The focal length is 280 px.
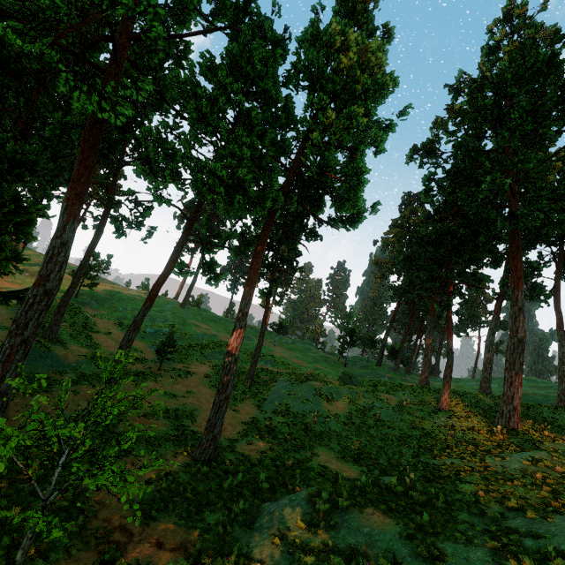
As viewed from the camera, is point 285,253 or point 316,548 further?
point 285,253

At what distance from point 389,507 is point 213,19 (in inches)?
1100

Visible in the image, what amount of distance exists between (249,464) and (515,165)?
2758cm

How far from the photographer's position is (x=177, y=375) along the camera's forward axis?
24266mm

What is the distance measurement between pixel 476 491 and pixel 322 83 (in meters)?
20.9

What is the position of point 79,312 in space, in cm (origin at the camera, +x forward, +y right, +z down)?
(2925, -2098, 315)

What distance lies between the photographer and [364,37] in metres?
18.6

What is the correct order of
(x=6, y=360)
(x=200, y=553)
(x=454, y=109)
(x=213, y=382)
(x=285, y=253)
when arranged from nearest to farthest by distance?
(x=200, y=553) < (x=6, y=360) < (x=213, y=382) < (x=454, y=109) < (x=285, y=253)

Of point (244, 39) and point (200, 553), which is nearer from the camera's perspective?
point (200, 553)

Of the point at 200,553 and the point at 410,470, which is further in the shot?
the point at 410,470

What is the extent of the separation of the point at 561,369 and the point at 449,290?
47.5 ft

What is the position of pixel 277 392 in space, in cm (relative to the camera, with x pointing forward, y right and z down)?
(2412, -41, 939)

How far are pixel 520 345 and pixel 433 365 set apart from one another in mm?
48731

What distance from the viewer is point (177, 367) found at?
2684 centimetres

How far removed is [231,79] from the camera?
13.9m

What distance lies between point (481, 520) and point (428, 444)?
8568 mm

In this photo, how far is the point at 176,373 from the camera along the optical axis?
2478 cm

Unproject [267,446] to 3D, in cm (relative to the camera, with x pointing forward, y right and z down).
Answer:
(1512, -83, 877)

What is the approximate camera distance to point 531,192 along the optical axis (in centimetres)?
2934

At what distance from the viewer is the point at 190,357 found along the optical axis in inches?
1216

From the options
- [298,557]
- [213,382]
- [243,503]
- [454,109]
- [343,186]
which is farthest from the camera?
[454,109]

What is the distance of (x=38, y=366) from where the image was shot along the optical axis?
1695 centimetres

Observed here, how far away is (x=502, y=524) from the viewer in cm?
876
